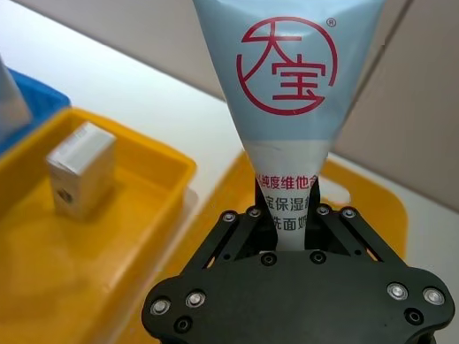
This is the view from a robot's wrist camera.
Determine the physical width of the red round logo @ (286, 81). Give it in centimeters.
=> 3.7
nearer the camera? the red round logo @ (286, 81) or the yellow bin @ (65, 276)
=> red round logo
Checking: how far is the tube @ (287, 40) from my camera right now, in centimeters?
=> 12.3
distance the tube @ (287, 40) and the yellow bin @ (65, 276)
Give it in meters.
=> 0.362
